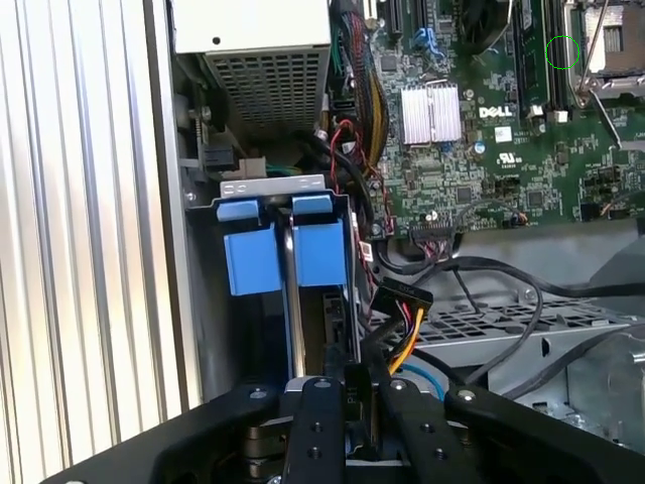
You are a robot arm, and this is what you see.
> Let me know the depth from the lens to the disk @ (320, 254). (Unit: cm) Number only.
17.2
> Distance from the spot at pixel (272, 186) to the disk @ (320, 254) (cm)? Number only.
3.6
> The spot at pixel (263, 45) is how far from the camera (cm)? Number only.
15.9
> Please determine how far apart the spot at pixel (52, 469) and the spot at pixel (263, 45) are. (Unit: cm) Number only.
37.2
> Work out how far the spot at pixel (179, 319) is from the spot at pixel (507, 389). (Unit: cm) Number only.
19.2
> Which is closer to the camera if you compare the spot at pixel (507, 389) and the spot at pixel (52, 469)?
spot at pixel (507, 389)
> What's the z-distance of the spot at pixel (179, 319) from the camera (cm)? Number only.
16.2
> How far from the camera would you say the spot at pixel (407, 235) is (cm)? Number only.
31.1
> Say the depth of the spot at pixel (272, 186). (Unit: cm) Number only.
17.0
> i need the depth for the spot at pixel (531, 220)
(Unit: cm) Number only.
31.8
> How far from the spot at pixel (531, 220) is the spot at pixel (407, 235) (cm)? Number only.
10.3
